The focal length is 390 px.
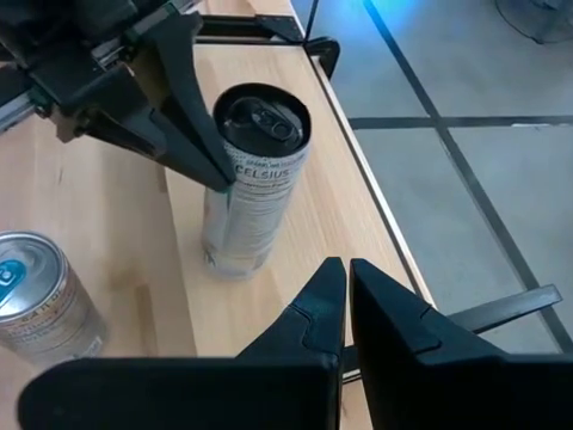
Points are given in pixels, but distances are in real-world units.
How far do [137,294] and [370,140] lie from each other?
153.4 cm

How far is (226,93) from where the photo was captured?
21.0cm

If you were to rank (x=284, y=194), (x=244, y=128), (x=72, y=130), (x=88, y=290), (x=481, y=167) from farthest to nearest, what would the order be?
(x=481, y=167), (x=88, y=290), (x=284, y=194), (x=244, y=128), (x=72, y=130)

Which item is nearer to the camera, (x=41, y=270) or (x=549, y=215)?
(x=41, y=270)

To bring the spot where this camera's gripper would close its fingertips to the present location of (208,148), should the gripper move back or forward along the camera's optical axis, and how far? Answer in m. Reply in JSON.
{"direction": "forward", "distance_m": 0.085}

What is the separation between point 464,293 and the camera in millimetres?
1397

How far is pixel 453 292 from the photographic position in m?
1.391

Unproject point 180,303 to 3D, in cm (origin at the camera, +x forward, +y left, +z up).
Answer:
(35.1, 9.2, -7.8)

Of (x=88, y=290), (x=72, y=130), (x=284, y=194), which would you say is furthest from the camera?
(x=88, y=290)

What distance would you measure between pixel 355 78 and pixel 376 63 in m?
0.209

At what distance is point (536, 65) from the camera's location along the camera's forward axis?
242.1cm

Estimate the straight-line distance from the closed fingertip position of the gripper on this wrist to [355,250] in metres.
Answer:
0.257

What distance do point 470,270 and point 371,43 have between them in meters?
1.399

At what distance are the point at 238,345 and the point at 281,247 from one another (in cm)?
9.1

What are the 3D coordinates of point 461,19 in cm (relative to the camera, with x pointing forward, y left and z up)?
(253.5, -119.4, 133.2)

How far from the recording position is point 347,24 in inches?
87.31

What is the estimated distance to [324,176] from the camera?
1.316 ft

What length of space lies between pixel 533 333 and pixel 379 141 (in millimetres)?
990

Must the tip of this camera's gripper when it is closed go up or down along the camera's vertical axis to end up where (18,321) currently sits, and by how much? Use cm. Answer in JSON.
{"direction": "down", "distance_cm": 3.6}

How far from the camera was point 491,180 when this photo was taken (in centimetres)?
175.2

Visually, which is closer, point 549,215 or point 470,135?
point 549,215

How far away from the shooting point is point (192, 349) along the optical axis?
0.332 metres

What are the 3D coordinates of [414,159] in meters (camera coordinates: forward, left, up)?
(1.725, -0.585, 0.253)

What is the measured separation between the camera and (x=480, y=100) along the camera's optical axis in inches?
81.78

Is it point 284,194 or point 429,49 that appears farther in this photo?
point 429,49

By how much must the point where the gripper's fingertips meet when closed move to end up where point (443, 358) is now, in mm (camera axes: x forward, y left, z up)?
(-53, -4, -4)

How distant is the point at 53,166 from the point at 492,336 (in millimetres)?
1418
